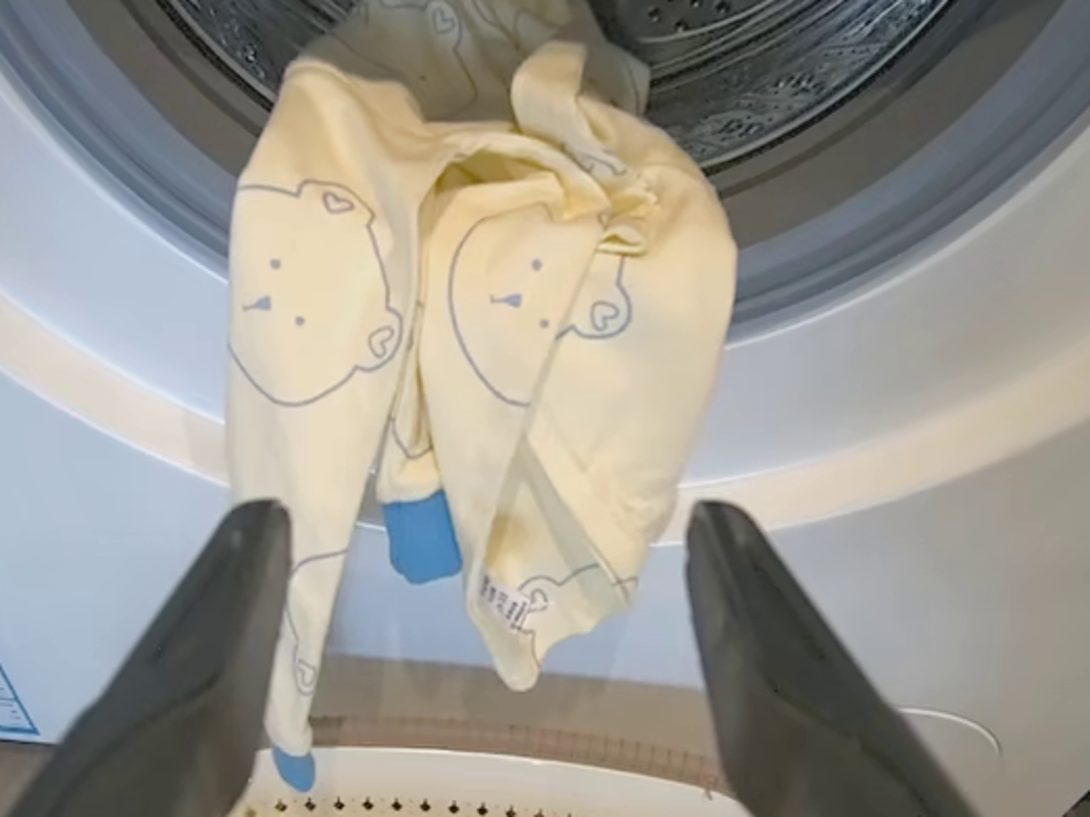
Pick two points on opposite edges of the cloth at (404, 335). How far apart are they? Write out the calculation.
Physical size ≈ 15.2 cm
Endpoints: (231, 333), (723, 340)
Apparent size = sqrt((723 - 231)^2 + (340 - 333)^2) = 492 px
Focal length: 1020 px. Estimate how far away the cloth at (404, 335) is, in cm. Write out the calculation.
Distance from the camera = focal length * physical size / apparent size = 1020 * 15.2 / 492 = 31.5 cm
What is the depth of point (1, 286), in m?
0.341
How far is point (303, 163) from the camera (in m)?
0.318
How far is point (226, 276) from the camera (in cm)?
33.4
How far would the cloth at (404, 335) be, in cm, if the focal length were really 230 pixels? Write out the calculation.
Distance from the camera = focal length * physical size / apparent size = 230 * 15.2 / 492 = 7.1 cm
